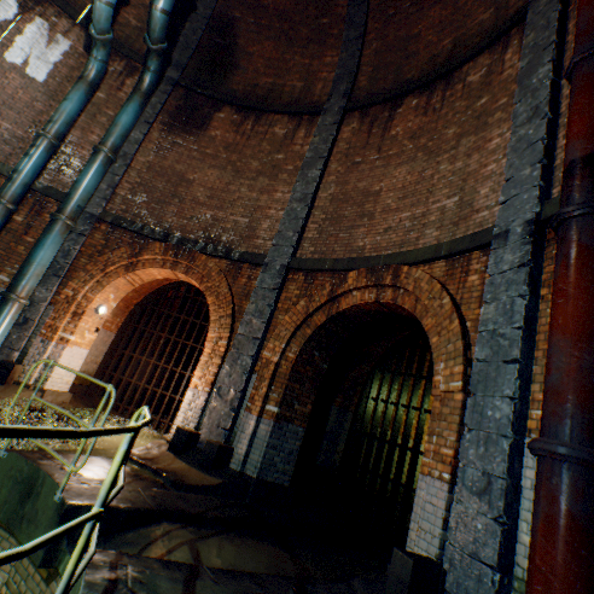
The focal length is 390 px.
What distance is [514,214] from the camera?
5033 mm

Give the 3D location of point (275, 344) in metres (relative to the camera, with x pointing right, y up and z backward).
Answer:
(-0.45, -0.97, -8.26)

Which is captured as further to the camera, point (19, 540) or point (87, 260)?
point (87, 260)

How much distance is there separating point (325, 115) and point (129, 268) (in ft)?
22.3

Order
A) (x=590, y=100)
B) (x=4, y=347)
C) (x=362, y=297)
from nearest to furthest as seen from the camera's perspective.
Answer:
1. (x=590, y=100)
2. (x=362, y=297)
3. (x=4, y=347)

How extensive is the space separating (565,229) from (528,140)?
8.37 feet

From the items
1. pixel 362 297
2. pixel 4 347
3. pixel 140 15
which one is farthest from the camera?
pixel 140 15

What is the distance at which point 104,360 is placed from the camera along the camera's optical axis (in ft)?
39.8

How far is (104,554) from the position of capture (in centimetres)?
375

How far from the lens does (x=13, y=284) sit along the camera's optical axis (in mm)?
8927

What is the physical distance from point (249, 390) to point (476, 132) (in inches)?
265

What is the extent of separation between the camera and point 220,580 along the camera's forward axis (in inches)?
159

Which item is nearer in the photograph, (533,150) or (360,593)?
(360,593)

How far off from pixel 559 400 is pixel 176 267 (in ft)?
29.1

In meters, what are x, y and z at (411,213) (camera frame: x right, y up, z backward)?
(2.25, 1.68, -7.52)

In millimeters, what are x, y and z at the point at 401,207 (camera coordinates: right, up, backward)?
(2148, 1877, -7819)

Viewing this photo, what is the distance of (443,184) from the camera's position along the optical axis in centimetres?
711

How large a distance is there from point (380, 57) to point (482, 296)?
848 cm

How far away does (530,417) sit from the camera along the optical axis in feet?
13.3

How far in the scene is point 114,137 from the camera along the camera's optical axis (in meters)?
10.1

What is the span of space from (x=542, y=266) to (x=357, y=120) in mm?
7216

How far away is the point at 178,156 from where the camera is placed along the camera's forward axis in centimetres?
1103

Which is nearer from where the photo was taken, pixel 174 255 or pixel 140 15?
pixel 174 255
